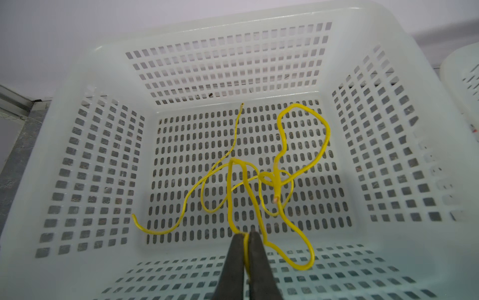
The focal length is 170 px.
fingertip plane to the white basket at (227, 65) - 19 cm
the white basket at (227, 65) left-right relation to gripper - Left
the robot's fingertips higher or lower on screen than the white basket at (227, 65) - Lower
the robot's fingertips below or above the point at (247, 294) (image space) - Above
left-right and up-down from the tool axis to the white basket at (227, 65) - Left: 2 cm, up: 8 cm
